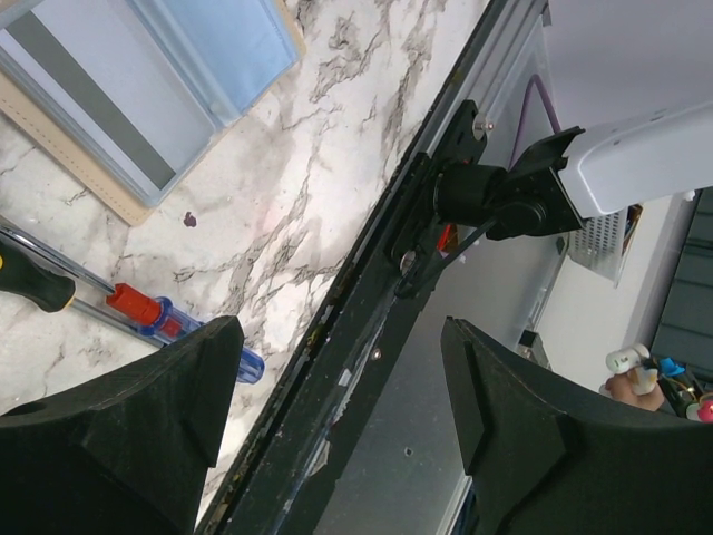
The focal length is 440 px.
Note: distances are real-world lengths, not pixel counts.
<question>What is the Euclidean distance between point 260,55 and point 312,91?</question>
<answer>About 0.056 m</answer>
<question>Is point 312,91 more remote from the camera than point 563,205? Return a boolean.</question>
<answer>False</answer>
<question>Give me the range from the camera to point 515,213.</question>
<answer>About 0.375 m</answer>
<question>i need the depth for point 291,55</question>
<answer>About 0.270 m</answer>
